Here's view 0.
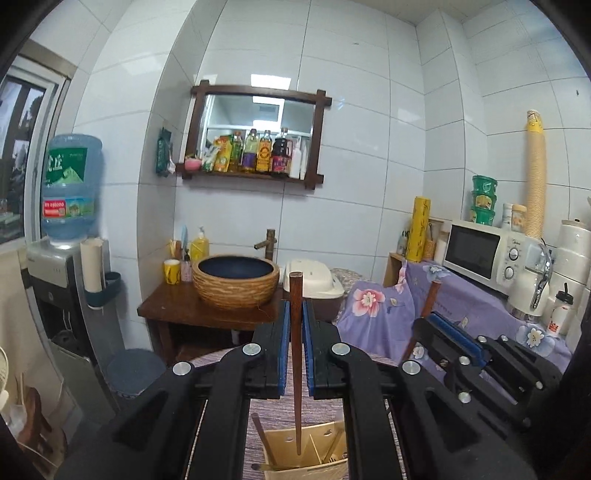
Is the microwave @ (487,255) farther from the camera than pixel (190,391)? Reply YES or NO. YES.
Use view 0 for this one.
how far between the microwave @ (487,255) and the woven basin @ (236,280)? ~40.4 inches.
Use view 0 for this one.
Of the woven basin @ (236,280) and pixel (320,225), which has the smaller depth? The woven basin @ (236,280).
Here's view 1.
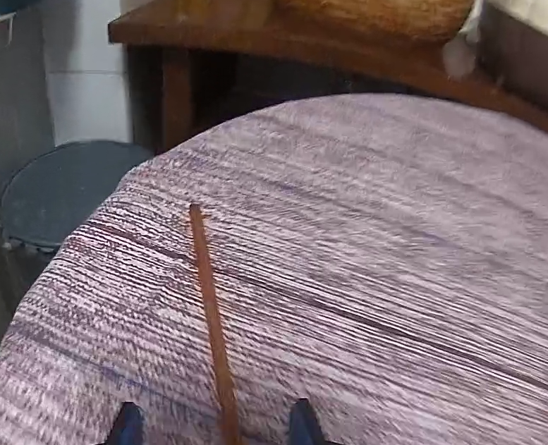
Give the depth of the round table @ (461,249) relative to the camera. ~10.3 inches.
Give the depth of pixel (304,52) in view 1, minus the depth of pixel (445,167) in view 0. -18.2 inches.
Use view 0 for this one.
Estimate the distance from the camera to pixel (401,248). ~51.0 inches.
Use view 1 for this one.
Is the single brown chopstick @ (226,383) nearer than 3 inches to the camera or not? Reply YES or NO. NO.
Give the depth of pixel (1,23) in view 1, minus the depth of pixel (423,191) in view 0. -31.9 inches.
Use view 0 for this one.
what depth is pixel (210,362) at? ~21.2 inches.
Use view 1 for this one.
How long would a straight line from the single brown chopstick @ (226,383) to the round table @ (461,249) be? ~6.9 inches.
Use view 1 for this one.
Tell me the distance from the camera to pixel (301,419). ~4.1 inches.
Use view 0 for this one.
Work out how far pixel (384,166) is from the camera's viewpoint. ~48.3 inches.
